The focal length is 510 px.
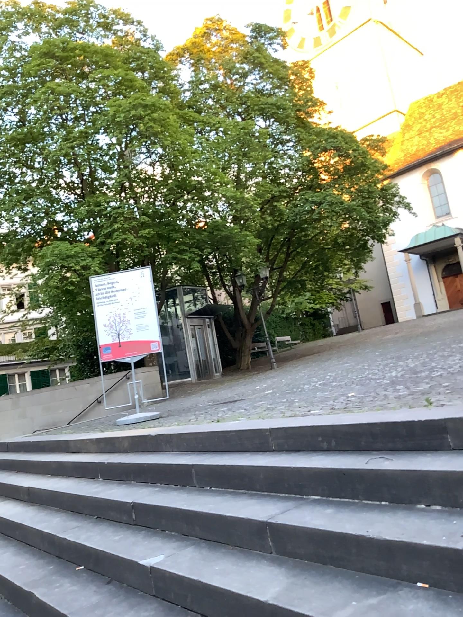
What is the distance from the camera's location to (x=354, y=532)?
190cm

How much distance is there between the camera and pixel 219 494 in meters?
2.87

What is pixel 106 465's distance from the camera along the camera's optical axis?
426 cm

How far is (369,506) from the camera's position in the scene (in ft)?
7.02

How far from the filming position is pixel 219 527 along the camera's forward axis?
2.54 meters

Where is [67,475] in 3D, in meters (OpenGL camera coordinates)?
(-1.41, -1.50, -4.41)

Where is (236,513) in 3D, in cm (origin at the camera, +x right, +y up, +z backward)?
(3, -104, -249)

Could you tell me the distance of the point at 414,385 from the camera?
3.96m

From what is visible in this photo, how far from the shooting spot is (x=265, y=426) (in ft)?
10.6

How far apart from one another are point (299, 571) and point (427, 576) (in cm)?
51

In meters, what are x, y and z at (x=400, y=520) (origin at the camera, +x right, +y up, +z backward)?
(0.64, -0.83, -1.93)

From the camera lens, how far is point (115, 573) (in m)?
2.70

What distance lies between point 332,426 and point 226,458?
2.71 ft

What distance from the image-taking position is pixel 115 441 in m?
4.57

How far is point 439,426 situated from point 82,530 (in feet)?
7.72
